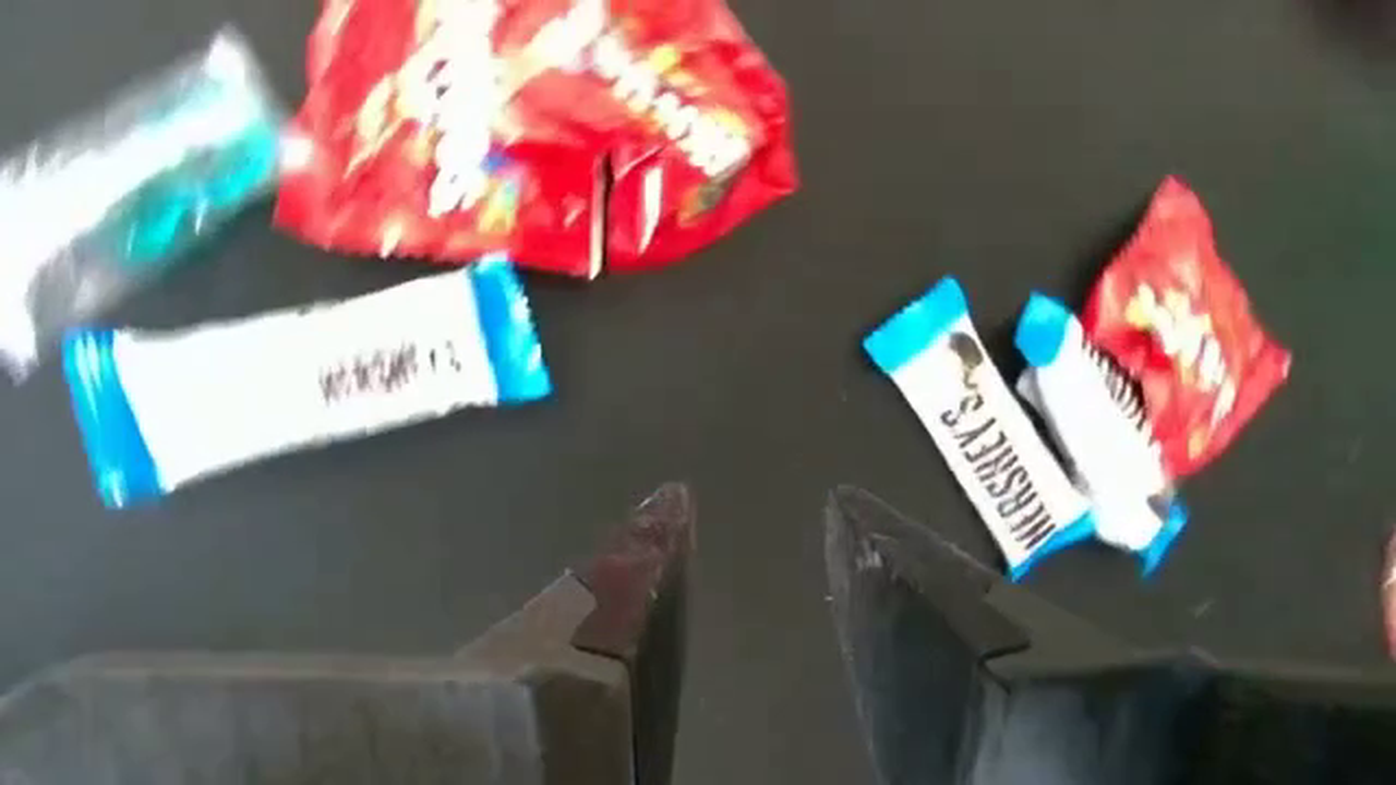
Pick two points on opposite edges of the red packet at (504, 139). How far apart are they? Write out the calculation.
Real span ≈ 12.3 cm
Endpoints: (291, 139), (790, 139)
Span in pixels = 790 - 291 = 499 px
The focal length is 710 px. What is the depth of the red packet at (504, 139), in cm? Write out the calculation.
Depth = focal length × real span / span in pixels = 710 × 12.3 / 499 = 17.5 cm
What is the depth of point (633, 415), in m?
0.188
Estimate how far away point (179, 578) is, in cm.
15.8
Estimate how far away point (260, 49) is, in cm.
16.1
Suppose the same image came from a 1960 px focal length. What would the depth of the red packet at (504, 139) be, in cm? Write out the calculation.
Depth = focal length × real span / span in pixels = 1960 × 12.3 / 499 = 48.3 cm
